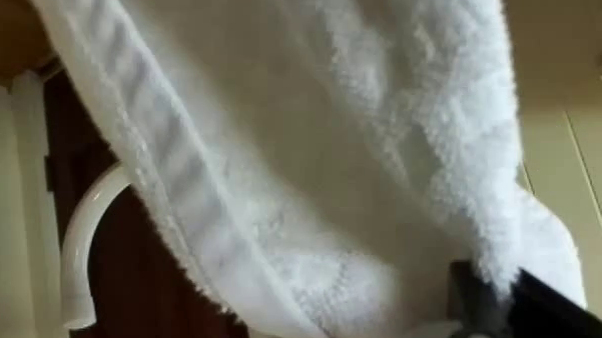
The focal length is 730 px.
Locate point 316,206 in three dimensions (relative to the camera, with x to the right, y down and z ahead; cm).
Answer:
(0.4, 0.9, 17.7)

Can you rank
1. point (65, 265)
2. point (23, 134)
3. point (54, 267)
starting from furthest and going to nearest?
point (23, 134)
point (54, 267)
point (65, 265)

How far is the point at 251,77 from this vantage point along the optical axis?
18.3 centimetres

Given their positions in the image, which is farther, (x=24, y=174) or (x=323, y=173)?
(x=24, y=174)

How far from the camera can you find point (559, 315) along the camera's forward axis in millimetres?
133

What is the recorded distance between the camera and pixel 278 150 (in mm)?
180

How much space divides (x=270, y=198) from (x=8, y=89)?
207.2 cm

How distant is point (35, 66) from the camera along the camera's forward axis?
6.729ft

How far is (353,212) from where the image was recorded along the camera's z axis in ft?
0.567

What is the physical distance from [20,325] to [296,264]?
5.944ft

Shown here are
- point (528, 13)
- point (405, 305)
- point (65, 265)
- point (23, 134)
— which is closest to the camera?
point (405, 305)

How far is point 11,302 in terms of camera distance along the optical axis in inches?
71.96

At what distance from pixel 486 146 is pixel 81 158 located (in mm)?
1840

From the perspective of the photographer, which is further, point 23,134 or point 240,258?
point 23,134

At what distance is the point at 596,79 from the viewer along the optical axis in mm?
958

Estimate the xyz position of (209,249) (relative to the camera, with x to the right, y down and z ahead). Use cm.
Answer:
(-2.1, 1.9, 17.3)

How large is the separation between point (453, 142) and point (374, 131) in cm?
1.9

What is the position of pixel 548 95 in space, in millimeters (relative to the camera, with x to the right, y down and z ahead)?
(342, -102, 998)

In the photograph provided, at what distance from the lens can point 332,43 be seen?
0.568 feet

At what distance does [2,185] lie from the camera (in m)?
1.947

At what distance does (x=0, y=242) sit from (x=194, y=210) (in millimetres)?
1853

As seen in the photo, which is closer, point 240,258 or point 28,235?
point 240,258

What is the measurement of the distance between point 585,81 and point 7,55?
153.4 centimetres
